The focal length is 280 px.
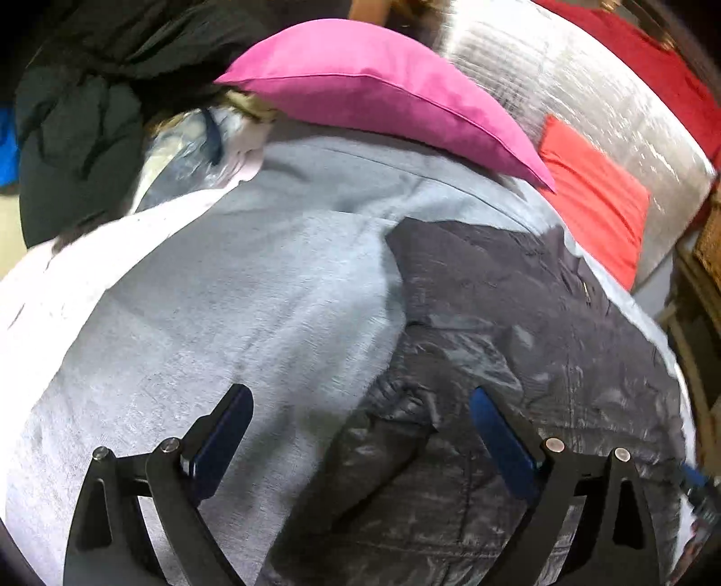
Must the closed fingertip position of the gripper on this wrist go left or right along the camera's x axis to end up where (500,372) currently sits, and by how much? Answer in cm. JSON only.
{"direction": "right", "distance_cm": 9.1}

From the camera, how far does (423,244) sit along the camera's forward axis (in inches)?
8.39

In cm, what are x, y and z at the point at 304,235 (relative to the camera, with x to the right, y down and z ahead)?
(-4.5, -6.1, 22.7)

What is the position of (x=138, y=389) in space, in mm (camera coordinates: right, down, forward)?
(-124, 46, 115)

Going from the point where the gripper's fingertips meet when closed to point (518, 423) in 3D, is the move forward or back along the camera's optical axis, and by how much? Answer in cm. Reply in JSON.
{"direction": "back", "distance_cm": 5.5}

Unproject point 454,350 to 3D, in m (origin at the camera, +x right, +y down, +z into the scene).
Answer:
(0.058, 0.025, 0.157)

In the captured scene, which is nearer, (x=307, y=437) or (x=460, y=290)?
(x=307, y=437)

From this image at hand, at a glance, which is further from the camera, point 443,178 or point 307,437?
point 443,178

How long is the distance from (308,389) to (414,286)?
0.312 feet

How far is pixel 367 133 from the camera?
0.232m

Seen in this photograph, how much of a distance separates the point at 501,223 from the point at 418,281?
0.140m

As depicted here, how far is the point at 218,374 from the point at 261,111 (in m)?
0.309

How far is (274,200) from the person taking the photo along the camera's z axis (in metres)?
0.261

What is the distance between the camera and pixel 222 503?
95 millimetres

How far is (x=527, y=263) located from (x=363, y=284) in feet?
0.540

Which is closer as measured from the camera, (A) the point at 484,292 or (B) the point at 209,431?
(B) the point at 209,431

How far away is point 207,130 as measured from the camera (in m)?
0.242

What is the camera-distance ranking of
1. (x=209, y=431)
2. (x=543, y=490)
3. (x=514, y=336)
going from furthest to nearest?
(x=514, y=336)
(x=209, y=431)
(x=543, y=490)

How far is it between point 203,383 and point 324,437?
7.1 cm

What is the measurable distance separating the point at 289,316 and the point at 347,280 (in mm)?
53

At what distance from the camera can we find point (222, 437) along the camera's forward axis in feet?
0.254

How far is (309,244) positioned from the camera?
221mm

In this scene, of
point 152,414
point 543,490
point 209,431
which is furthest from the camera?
point 152,414

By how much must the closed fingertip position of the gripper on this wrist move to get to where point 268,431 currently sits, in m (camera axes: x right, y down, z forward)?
(-0.045, 0.027, -0.006)

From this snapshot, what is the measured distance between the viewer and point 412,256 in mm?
201

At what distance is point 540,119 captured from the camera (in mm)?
450

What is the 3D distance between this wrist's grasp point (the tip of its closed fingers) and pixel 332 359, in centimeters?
3.1
